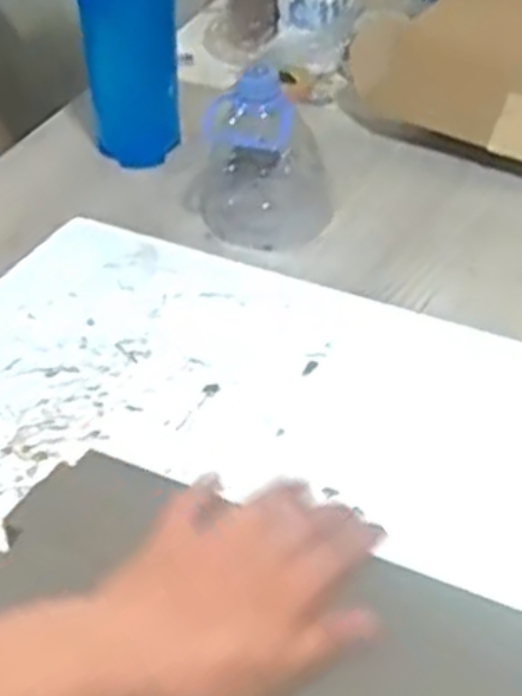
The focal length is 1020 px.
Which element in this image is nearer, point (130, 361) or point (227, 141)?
point (130, 361)

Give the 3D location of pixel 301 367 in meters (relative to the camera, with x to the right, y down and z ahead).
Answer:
(0.026, 0.013, 0.675)

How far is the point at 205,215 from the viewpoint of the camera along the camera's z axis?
82.3 cm

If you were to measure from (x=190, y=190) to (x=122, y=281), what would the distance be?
13.0cm

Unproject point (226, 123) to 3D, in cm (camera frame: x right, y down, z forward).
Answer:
(-2.7, -17.3, 77.5)

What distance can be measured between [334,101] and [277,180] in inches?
10.72

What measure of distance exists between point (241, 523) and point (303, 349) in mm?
240

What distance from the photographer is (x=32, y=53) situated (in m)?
1.528

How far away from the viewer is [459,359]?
687 millimetres

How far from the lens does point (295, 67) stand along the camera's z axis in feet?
3.300

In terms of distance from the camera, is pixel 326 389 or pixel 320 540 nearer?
pixel 320 540

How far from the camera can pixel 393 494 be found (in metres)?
0.609

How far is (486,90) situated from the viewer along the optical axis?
938mm

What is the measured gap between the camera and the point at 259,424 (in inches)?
25.11

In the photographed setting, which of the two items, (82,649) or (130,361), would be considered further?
(130,361)

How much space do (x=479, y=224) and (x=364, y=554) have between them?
1.297 feet

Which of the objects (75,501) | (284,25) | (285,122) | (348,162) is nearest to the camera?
(75,501)

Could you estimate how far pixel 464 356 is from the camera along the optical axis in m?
0.689

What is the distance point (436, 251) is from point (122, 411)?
27.8cm

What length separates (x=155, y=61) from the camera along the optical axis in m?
0.842

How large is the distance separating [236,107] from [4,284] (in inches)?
8.62

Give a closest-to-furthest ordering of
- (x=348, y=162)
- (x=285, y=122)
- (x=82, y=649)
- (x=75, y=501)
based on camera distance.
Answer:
(x=82, y=649)
(x=75, y=501)
(x=285, y=122)
(x=348, y=162)

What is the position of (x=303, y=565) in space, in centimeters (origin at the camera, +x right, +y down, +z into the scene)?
(1.8, 9.3, 44.4)
